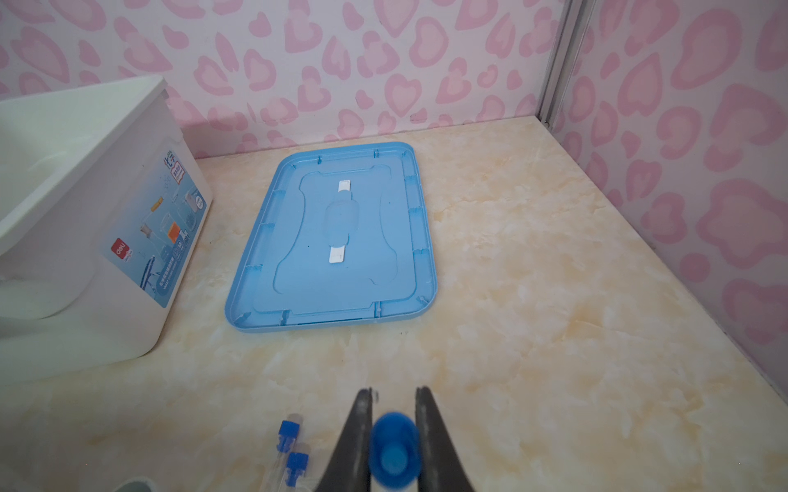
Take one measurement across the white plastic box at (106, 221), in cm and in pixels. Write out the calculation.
Real span: about 33.5 cm
Edge pixels: (106, 83), (106, 363)
Span in the image = 363 - 83 = 280 px
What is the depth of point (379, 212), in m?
0.41
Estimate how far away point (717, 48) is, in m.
0.30
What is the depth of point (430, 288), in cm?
31.9
